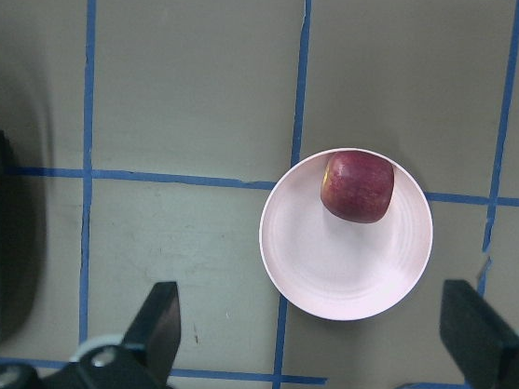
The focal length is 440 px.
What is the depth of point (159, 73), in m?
0.498
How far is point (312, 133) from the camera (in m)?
0.510
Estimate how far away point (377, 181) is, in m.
0.435
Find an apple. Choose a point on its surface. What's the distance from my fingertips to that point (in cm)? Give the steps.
Where the fingertips would meet: pixel (309, 293), depth ~ 15.9 cm
Apple: pixel (358, 183), depth ~ 43.5 cm
Forward = object depth - fingertip depth = 43.5 - 15.9 = 27.6 cm
Right of the fingertips ~ 6.9 cm
Down from the fingertips ~ -4.2 cm
Distance = sqrt(forward**2 + right**2 + down**2) = sqrt(27.6**2 + 6.9**2 + (-4.2)**2) = 28.8 cm
